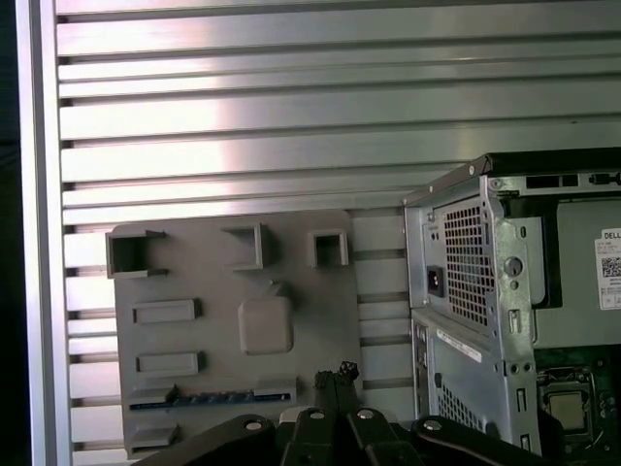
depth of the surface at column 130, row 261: 34 centimetres.
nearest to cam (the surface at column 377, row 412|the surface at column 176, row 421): The surface at column 377, row 412.
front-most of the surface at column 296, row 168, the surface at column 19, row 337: The surface at column 296, row 168.
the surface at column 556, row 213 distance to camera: 19 centimetres.
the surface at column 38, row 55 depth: 36 centimetres.
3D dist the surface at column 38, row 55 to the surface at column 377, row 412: 43 centimetres.
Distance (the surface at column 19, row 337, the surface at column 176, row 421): 109 centimetres.
